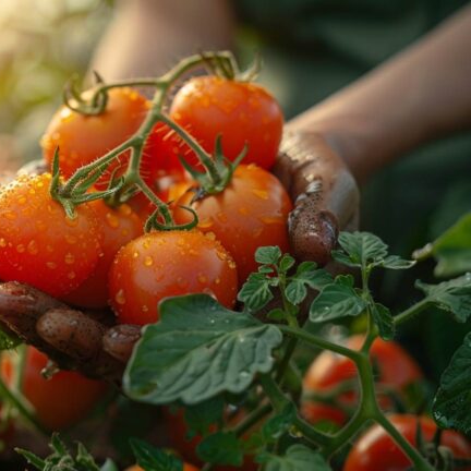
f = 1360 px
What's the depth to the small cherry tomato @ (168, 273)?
Maybe 536mm.
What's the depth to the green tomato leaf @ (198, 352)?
Maybe 502mm.
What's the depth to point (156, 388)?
Maybe 491mm.
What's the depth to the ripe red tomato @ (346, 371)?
Maybe 708mm.
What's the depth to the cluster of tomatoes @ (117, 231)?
Maybe 568mm.
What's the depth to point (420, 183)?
Maybe 904mm.
